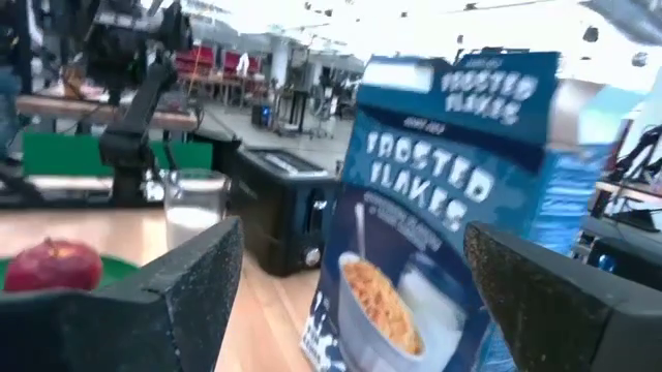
Are the gripper fingertips closer than 20 cm to the green plate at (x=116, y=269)?
[A] No
[B] Yes
Answer:
A
Is 70 cm more than the distance from the fingertips to the red apple?
[A] Yes
[B] No
Answer:
A
In this image, how far are the gripper's fingertips from the box at (x=483, y=135)?
[A] 14 cm
[B] 30 cm
Answer:
A
